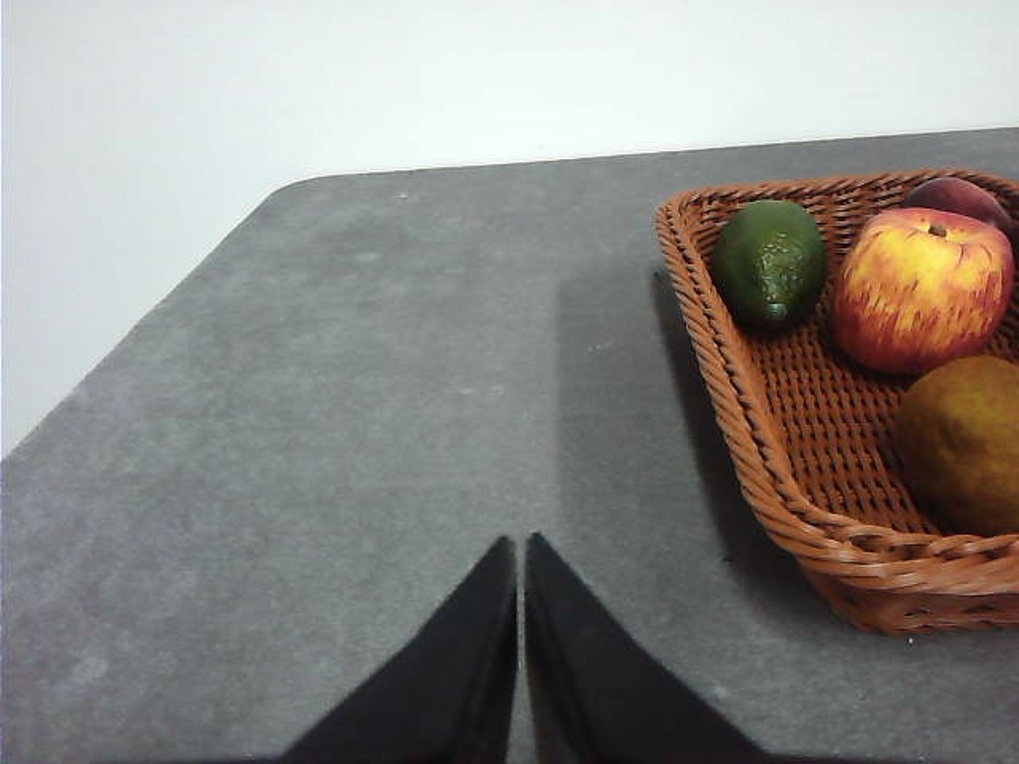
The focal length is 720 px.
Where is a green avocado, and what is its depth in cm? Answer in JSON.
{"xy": [768, 260], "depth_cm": 34.8}
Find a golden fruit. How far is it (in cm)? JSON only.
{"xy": [960, 444], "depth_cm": 24.3}
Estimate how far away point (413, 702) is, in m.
0.075
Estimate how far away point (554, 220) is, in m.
0.572
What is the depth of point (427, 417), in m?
0.359
